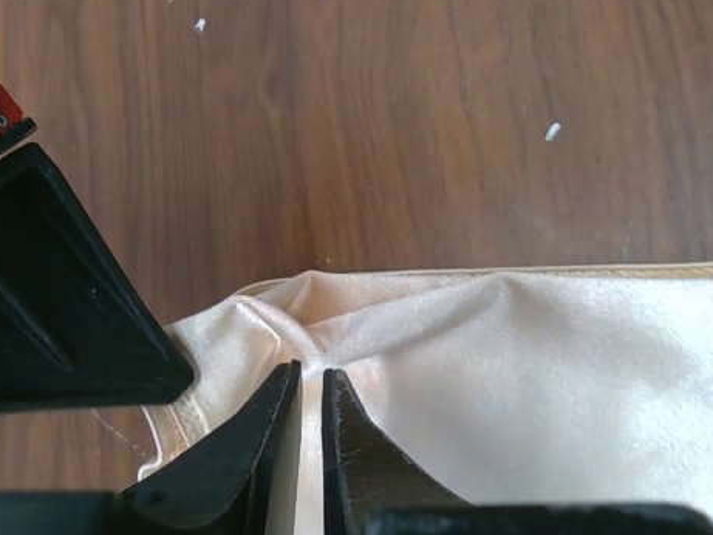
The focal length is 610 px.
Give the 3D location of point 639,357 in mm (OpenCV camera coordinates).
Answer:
(71, 23, 152)

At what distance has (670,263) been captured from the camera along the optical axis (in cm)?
15.2

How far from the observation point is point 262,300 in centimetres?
19.1

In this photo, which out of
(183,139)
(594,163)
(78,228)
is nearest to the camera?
(78,228)

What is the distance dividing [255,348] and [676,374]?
0.12 meters

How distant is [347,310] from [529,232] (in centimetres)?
5.9

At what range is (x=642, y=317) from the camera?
5.98 inches

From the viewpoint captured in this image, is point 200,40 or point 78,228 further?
point 200,40

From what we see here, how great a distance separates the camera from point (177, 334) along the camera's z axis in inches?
7.13

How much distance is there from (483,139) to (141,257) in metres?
0.14

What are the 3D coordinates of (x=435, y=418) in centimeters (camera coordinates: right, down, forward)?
(2.3, 4.4, 17.4)

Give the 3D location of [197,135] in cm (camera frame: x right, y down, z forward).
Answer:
(-6.0, -5.0, 22.7)

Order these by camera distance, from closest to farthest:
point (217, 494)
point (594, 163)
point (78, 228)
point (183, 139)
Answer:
point (217, 494), point (78, 228), point (594, 163), point (183, 139)

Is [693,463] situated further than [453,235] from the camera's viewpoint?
No

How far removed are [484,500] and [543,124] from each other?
0.348 feet

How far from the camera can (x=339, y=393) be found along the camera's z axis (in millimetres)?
122

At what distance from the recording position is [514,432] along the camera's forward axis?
165mm

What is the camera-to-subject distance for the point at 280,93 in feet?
0.69

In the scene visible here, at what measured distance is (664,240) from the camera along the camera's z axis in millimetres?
154

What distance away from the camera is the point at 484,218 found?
0.574 feet

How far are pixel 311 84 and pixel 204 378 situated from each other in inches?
4.07

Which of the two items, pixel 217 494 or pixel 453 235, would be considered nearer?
pixel 217 494

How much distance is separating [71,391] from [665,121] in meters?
0.17
